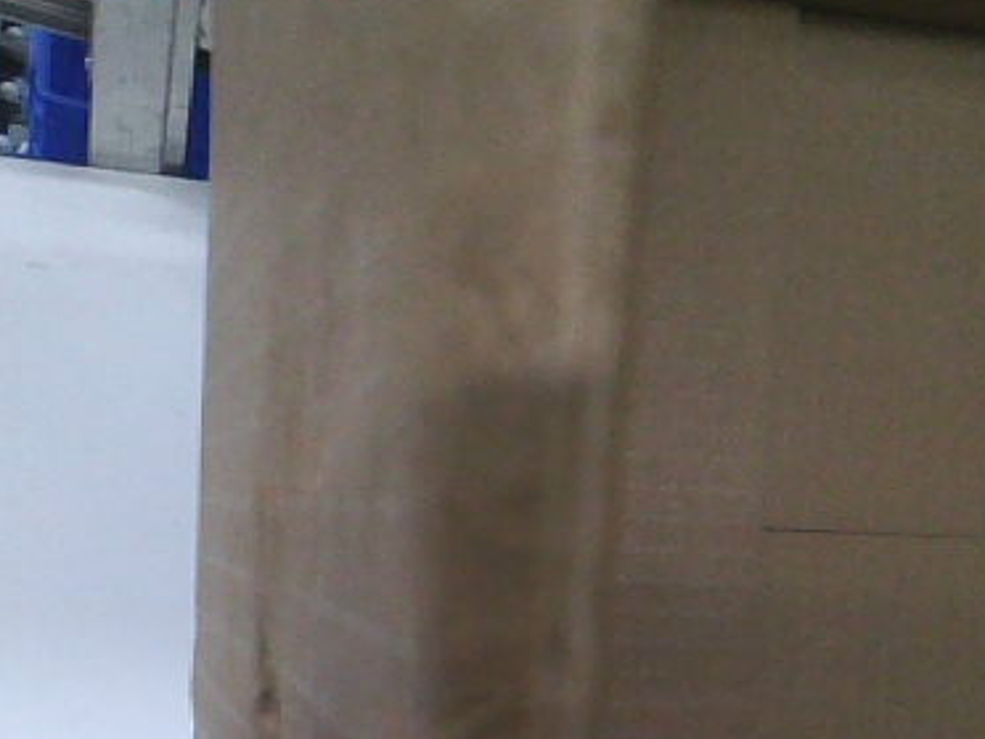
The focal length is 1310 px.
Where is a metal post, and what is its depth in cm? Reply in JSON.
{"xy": [144, 72], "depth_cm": 72.7}
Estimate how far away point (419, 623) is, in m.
0.08
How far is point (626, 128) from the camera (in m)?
0.07
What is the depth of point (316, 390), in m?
0.12
